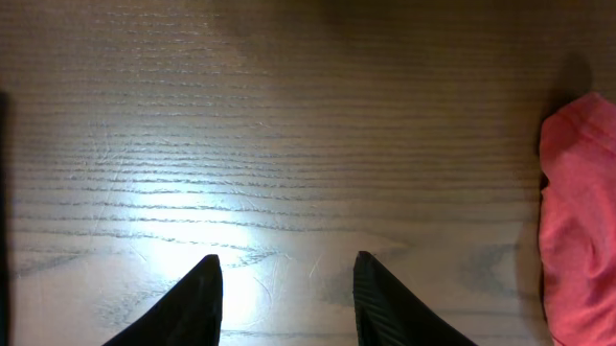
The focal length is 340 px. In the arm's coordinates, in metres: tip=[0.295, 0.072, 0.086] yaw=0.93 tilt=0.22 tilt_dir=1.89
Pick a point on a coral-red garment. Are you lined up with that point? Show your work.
Coral-red garment: pixel (583, 131)
Where the gripper would land: (263, 175)
Error right in the picture ≈ 0.166 m
Error up in the picture ≈ 0.027 m
Picture right, in the arm's axes = (cos(yaw), sin(yaw)) = (cos(0.93), sin(0.93)) = (0.598, 0.802)
Picture up, in the arm's axes = (-sin(yaw), cos(yaw)) = (-0.802, 0.598)
Move = error right × picture right + error up × picture up = 0.166 × (0.598, 0.802) + 0.027 × (-0.802, 0.598) = (0.078, 0.149) m
New position = tip + move = (0.295, 0.072) + (0.078, 0.149) = (0.373, 0.221) m
Length of the move = √(0.078² + 0.149²) = 0.168 m
Lined up (within 0.02 m)? 0.168 ≥ 0.02, so no
